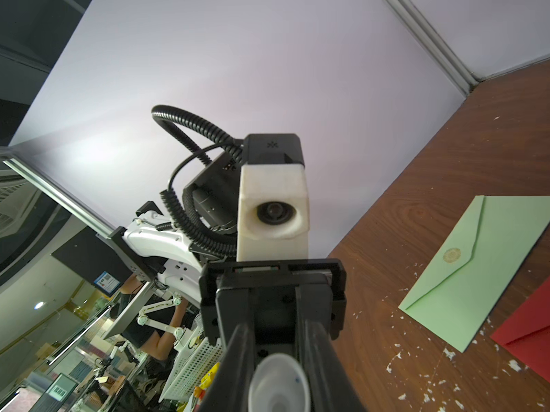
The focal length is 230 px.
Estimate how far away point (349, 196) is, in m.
0.74
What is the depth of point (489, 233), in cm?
36.7
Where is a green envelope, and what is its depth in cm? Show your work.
Position in the image: (488, 264)
Endpoints: (430, 330), (523, 196)
Span in the image = sqrt((523 - 430)^2 + (330 - 196)^2) = 163 px
Actual span: about 24.7 cm
Distance = focal length * actual span / span in the image = 230 * 24.7 / 163 = 34.9 cm
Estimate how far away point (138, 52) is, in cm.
63.2
